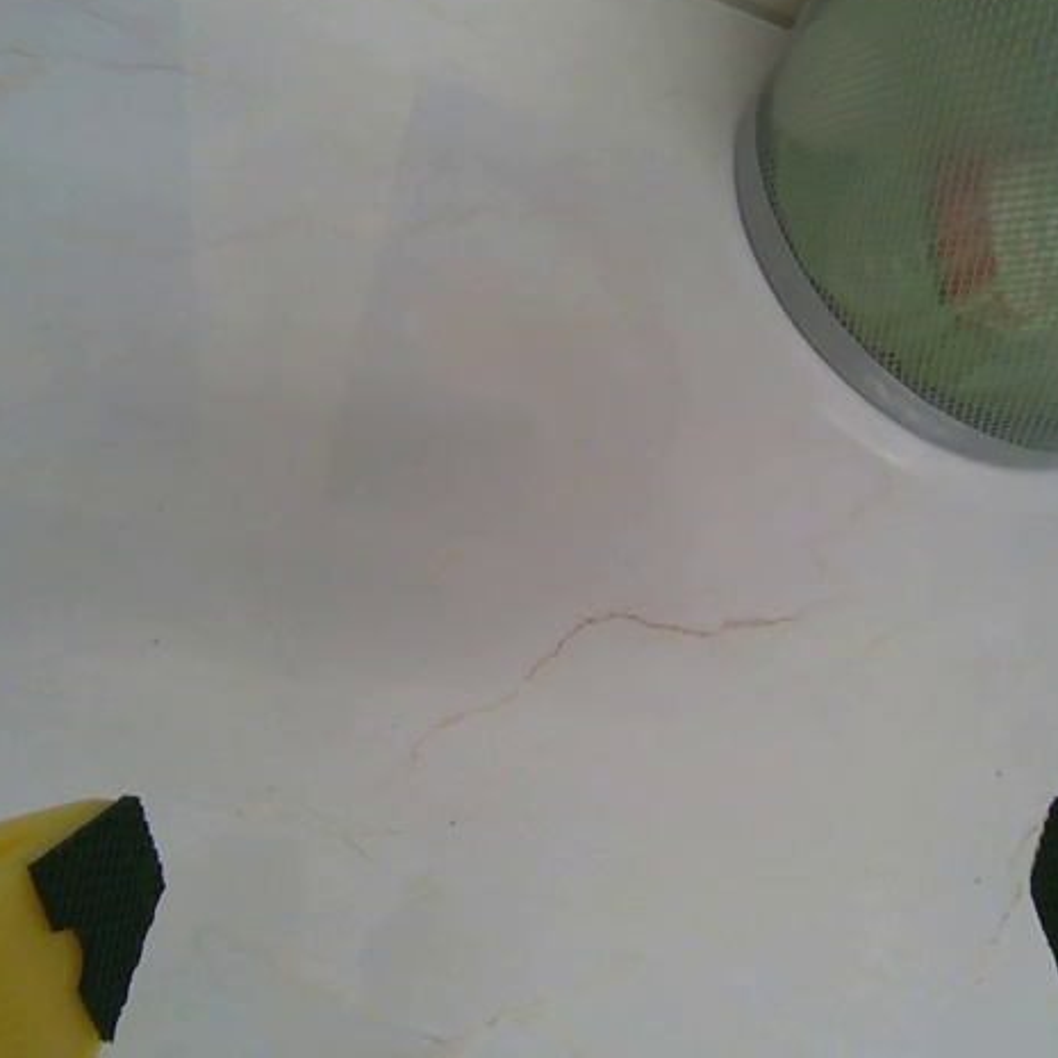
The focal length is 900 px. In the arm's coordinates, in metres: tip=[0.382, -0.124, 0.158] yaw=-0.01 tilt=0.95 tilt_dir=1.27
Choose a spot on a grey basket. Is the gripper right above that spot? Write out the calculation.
Grey basket: at (1020, 176)
Going straight down, the gripper lands at: (375, 894)
Offset right in the picture ~ 0.143 m
Offset up in the picture ~ 0.180 m
Picture right, in the arm's axes = (cos(yaw), sin(yaw)) = (cos(-0.01), sin(-0.01)) = (1.000, -0.010)
Picture up, in the arm's axes = (-sin(yaw), cos(yaw)) = (0.010, 1.000)
Move = offset right * picture right + offset up * picture up = 0.143 * (1.000, -0.010) + 0.180 * (0.010, 1.000) = (0.145, 0.179) m
New position = tip + move = (0.382, -0.124) + (0.145, 0.179) = (0.527, 0.055) m
Length of the move = sqrt(0.145**2 + 0.179**2) = 0.230 m
Lined up (within 0.02 m)? 0.230 >= 0.02, so no
